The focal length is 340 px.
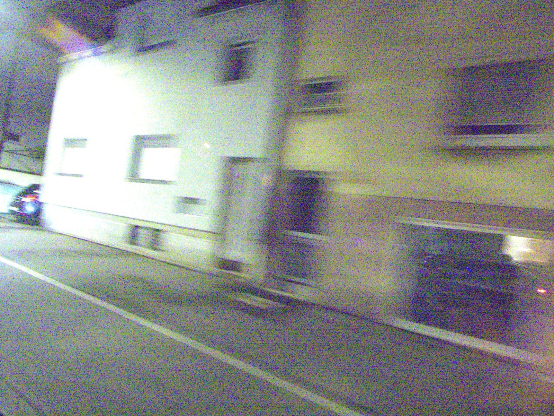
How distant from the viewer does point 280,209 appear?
259 inches

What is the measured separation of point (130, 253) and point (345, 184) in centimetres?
564

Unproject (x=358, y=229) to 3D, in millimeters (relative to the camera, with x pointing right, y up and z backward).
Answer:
(1358, -344, -5594)

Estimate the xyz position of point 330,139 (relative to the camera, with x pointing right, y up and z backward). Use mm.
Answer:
(982, 1180, -6164)

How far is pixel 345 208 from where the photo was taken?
5.77m

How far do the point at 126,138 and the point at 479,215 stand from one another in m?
8.57

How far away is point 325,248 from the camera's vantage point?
5.90m

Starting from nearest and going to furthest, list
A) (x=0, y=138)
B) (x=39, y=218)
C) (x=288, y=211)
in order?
(x=288, y=211) < (x=39, y=218) < (x=0, y=138)

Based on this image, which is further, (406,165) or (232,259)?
(232,259)

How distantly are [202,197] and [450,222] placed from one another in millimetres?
4989

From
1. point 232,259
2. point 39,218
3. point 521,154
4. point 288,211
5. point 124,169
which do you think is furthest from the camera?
point 39,218

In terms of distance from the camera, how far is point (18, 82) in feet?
64.1

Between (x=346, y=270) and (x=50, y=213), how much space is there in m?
10.4

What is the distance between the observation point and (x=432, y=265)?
496 cm

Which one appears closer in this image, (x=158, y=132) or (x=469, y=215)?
(x=469, y=215)

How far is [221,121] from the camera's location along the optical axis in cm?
758

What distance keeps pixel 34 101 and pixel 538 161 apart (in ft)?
78.3

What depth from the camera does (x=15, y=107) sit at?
19.6 metres

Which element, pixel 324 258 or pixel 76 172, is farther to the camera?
pixel 76 172

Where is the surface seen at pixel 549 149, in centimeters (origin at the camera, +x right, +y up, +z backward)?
(358, 74, -431)

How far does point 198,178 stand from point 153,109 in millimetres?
2529

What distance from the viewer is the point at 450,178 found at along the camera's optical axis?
5.01m

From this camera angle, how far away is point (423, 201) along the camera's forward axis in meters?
5.14
